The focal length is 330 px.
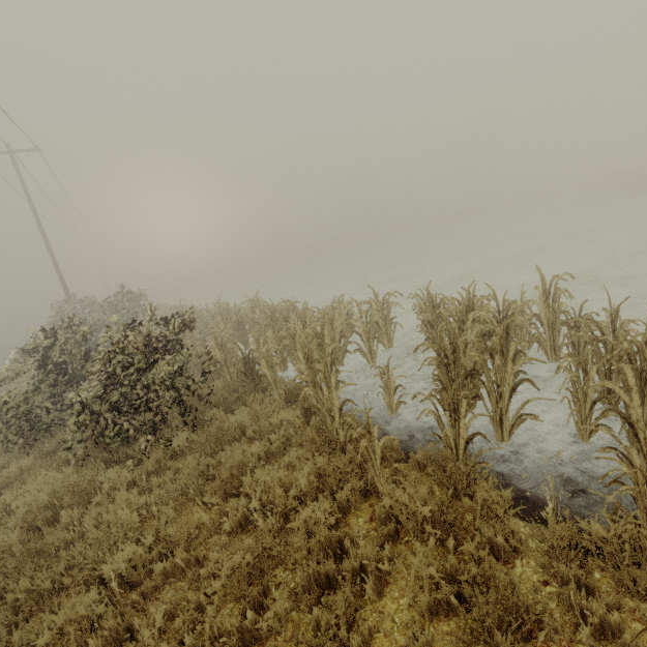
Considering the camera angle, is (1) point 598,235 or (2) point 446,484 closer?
(2) point 446,484

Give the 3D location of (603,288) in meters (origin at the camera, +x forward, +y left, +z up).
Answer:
(10.19, -8.56, 1.08)

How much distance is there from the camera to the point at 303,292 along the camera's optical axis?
24.8 m

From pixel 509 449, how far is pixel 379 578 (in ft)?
8.63

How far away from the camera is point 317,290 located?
79.0 ft

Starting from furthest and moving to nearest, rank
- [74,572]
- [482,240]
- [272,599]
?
1. [482,240]
2. [74,572]
3. [272,599]

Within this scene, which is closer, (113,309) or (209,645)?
(209,645)

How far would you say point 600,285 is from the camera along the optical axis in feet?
34.4

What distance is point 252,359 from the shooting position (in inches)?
309

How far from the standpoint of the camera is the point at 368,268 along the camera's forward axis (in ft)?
93.8

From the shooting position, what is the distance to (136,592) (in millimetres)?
3670

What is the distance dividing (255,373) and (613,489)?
6483mm

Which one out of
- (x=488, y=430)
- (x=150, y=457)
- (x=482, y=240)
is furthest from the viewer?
(x=482, y=240)

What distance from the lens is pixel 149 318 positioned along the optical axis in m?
6.55

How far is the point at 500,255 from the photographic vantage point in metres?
19.5

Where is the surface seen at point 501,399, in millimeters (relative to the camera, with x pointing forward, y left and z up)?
(4564, -2447, -1037)

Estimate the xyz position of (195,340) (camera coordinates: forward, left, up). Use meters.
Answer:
(12.35, 4.79, -0.62)

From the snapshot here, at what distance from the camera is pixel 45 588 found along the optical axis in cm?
362

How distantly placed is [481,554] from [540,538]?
0.64m

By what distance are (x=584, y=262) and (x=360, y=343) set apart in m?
10.3

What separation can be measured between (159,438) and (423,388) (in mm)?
5453

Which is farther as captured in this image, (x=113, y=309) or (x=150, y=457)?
(x=113, y=309)
